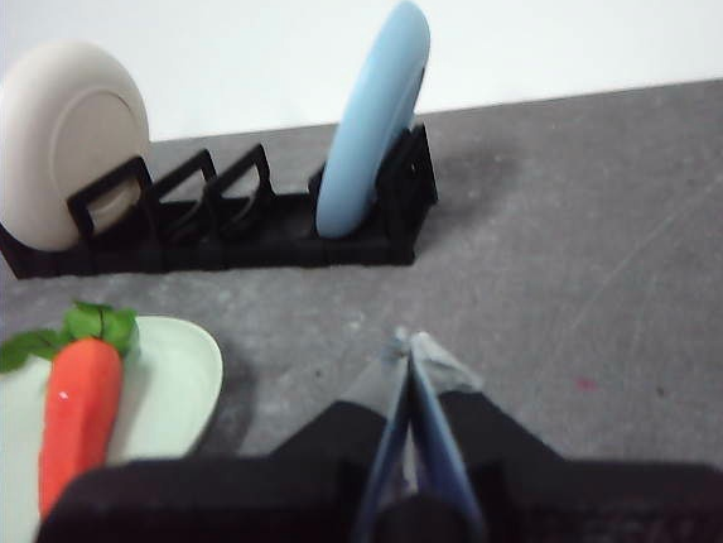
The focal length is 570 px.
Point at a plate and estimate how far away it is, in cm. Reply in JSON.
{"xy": [382, 100], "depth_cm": 37.8}
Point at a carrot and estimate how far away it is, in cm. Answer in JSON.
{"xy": [82, 397], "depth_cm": 32.9}
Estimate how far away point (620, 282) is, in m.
0.385
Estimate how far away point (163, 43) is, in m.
0.826
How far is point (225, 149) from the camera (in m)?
0.820
